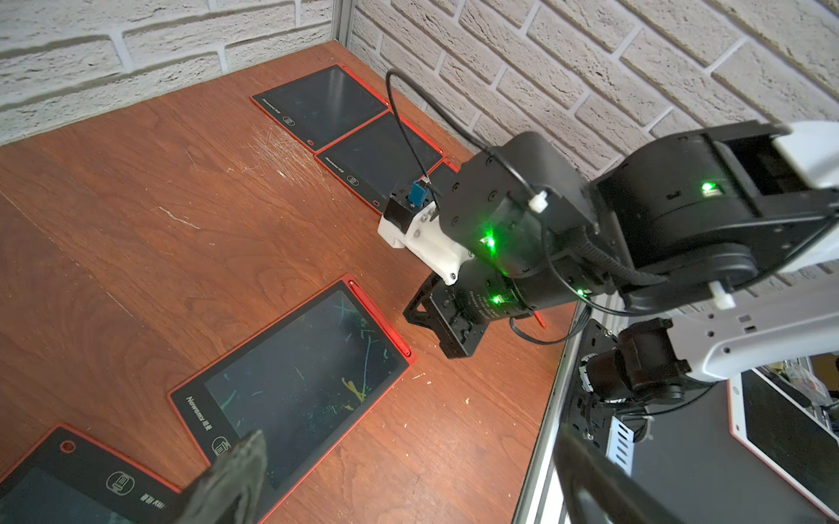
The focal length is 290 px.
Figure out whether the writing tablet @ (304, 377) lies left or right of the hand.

left

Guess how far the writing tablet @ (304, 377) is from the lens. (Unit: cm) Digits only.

32.5

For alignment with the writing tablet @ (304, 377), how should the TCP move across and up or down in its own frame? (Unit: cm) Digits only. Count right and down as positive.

[-12.0, 15.8]

